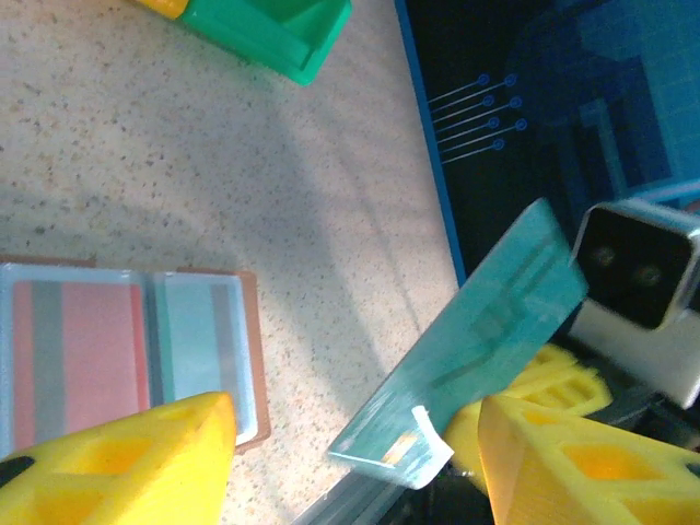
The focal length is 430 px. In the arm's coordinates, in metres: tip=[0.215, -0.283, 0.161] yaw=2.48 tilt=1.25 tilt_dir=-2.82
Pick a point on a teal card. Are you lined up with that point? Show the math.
Teal card: pixel (528, 284)
Going straight down, the gripper lands at: (49, 432)
Gap right in the image ≈ 0.039 m
Gap up in the image ≈ 0.038 m
Image right, in the arm's axes = (cos(yaw), sin(yaw)) = (cos(2.48), sin(2.48)) = (-0.789, 0.614)
Image up, in the arm's axes = (-sin(yaw), cos(yaw)) = (-0.614, -0.789)
Move = gap right × image right + gap up × image up = 0.039 × (-0.789, 0.614) + 0.038 × (-0.614, -0.789) = (-0.054, -0.006) m
Goal = tip + move = (0.215, -0.283) + (-0.054, -0.006) = (0.161, -0.289) m
Length of the move = √((-0.054)² + (-0.006)²) = 0.054 m
Lined up (within 0.02 m)? 0.054 ≥ 0.02, so no
